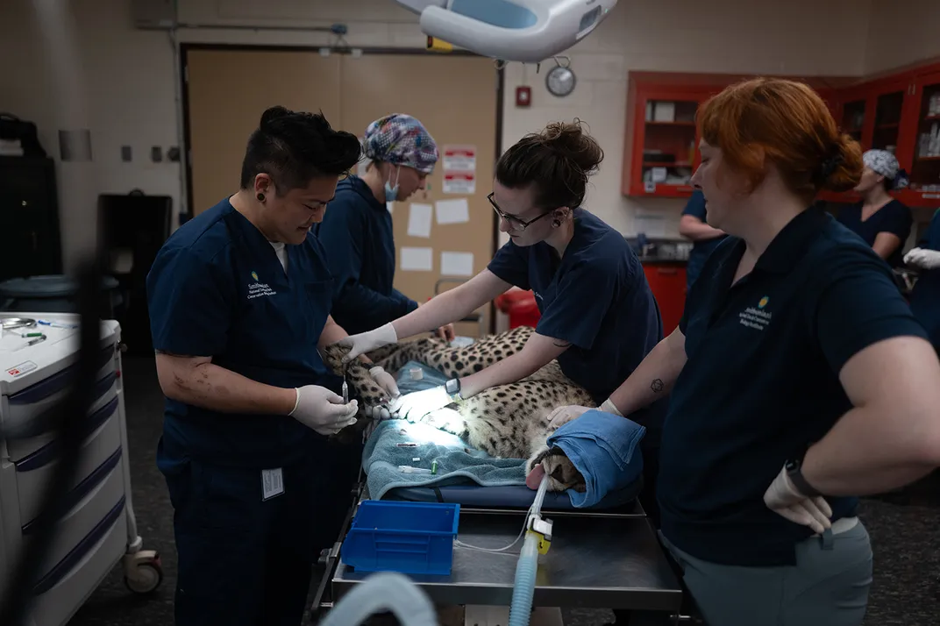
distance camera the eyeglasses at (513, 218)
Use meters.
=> About 2.06 m
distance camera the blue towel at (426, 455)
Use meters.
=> About 1.97 m
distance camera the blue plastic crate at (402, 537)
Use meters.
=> About 1.63 m
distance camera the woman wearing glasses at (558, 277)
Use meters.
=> About 2.07 m
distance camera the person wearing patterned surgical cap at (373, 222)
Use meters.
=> About 2.64 m
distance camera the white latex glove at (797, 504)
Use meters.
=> About 1.45 m
